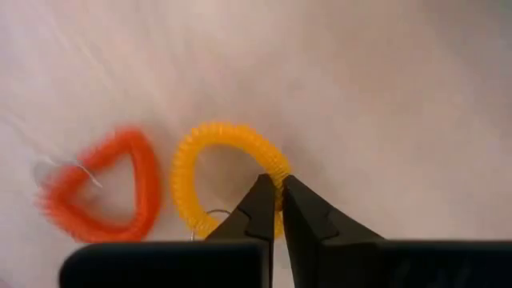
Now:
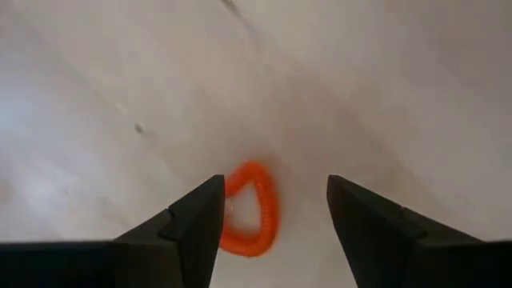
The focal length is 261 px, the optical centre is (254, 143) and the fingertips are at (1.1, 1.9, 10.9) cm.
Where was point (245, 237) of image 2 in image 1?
[109, 222]
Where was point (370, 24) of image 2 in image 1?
out of view
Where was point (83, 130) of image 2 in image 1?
out of view
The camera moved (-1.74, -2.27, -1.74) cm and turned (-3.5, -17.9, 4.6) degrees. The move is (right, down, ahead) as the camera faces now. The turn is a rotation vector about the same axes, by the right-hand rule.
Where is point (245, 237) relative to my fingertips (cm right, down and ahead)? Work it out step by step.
In image 1: (109, 222)
Lens distortion: small
Corrected for the turn = (109, 222) rotated by (3.5, 17.9, -4.6) degrees = (209, 204)
Shift in x = 209 - 245 = -36 px
Pixels from centre = 209 - 254 = -45 px
Depth = (focal length * move right - pixels from centre * move ahead) / shift = (261 * (-1.74) - (-45) * (-1.74)) / (-36) = (-454.14 - 78.3) / (-36) = -532.44 / (-36) = 14.8 cm
Right of the camera = (x - centre x) * depth / focal length = (245 - 254) * 14.8 / 261 = -0.5 cm
Down from the camera = (y - centre y) * depth / focal length = (237 - 143) * 14.8 / 261 = 5.3 cm
From the fingertips = (right, down, depth) - fingertips = (-0.5, 5.3, 14.8) - (1.1, 1.9, 10.9) = (-1.6, 3.4, 3.9) cm
Between the fingers? no
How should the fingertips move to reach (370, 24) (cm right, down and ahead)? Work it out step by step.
In image 1: out of view, so can't triangulate
Estimated depth ≈ 12.9 cm
Right of the camera = (x - centre x) * depth / focal length = (370 - 254) * 12.9 / 261 = 5.7 cm
Down from the camera = (y - centre y) * depth / focal length = (24 - 143) * 12.9 / 261 = -5.9 cm
From the fingertips = (right, down, depth) - fingertips = (5.7, -5.9, 12.9) - (1.1, 1.9, 10.9) = (4.6, -7.8, 2.0) cm
Between the fingers? no
